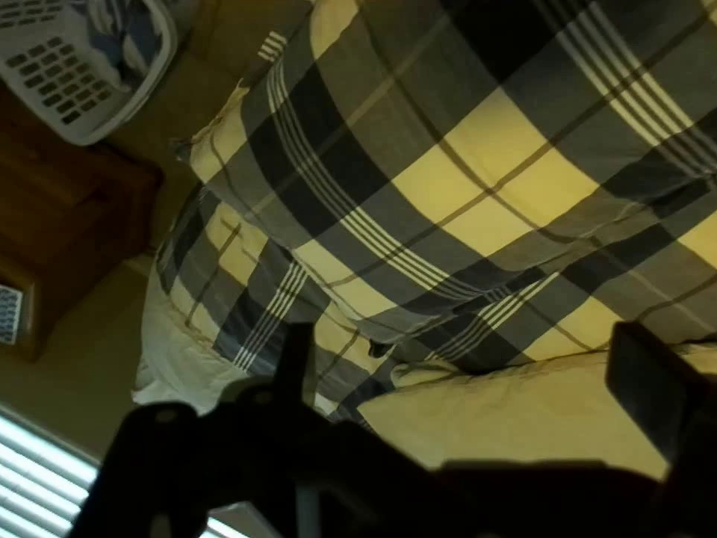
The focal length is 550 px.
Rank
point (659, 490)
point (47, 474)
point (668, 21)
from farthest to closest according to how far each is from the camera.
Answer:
point (47, 474), point (668, 21), point (659, 490)

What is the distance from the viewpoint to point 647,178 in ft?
1.75

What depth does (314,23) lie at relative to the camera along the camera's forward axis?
0.58 metres

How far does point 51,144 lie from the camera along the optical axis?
1.88 meters

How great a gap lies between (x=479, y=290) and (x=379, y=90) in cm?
30.7

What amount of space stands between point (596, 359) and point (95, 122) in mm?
1537

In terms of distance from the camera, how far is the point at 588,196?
0.56 meters

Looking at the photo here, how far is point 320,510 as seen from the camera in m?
0.10

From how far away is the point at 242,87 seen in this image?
0.73 m

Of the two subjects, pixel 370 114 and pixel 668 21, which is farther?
pixel 370 114

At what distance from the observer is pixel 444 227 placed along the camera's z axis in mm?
642

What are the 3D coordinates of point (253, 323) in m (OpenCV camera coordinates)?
(-0.217, 0.113, 1.136)

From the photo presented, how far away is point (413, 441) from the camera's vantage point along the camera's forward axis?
1.03 meters

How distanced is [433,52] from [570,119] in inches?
5.57

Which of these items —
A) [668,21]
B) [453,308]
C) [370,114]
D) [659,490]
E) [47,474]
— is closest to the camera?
[659,490]

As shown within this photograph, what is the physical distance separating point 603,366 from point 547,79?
50.0 centimetres

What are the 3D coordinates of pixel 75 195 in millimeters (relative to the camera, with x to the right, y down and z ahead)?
(-923, -240, 1792)

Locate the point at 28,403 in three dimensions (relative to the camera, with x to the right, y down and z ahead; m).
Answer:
(-0.973, 0.396, 1.619)

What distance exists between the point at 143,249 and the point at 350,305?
161.8 cm

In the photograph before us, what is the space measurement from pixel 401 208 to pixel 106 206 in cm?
147.2

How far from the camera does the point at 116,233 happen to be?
1.95m

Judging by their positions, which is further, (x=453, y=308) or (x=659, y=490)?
(x=453, y=308)

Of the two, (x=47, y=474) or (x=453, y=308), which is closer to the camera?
(x=453, y=308)
